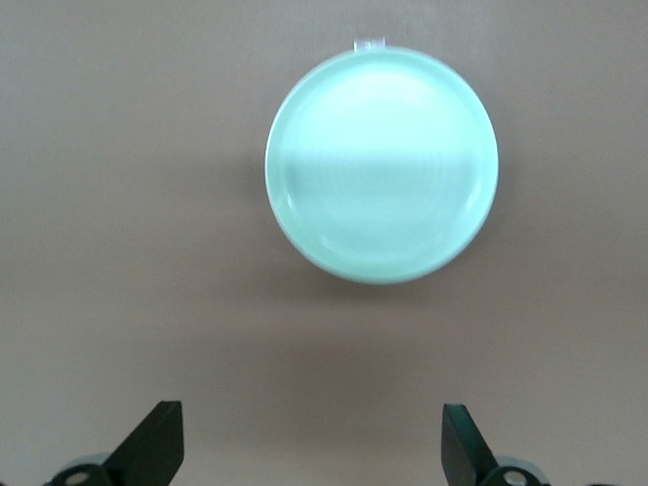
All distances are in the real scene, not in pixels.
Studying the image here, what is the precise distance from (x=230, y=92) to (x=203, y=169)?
68 mm

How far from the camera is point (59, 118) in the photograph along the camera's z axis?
375 mm

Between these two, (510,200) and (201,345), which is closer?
(510,200)

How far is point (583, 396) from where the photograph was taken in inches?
16.27

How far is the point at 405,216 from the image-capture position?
37.2cm

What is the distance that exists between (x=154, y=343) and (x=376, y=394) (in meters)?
0.22

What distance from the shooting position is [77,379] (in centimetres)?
45.7

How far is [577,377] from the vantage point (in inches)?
16.05

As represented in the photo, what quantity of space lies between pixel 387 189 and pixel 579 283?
192 mm

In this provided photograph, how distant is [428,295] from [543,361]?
0.427 feet

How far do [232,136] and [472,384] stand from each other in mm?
319

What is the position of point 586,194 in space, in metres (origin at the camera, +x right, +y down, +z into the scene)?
(0.218, -0.040, 0.356)

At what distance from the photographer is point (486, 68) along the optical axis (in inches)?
13.16

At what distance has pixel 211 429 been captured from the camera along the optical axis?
0.46 metres

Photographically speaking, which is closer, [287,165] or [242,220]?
[287,165]

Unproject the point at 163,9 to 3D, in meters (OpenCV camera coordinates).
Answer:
(-0.123, -0.179, 0.342)

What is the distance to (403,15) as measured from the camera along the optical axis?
1.077 feet

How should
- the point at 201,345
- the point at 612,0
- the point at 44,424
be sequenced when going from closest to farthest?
1. the point at 612,0
2. the point at 201,345
3. the point at 44,424

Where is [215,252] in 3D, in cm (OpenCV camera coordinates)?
(-9.8, 0.9, 40.1)

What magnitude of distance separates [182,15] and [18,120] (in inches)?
6.64

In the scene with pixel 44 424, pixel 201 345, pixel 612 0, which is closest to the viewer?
pixel 612 0

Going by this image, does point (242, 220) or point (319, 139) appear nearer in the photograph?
point (319, 139)

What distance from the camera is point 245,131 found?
36.5 centimetres
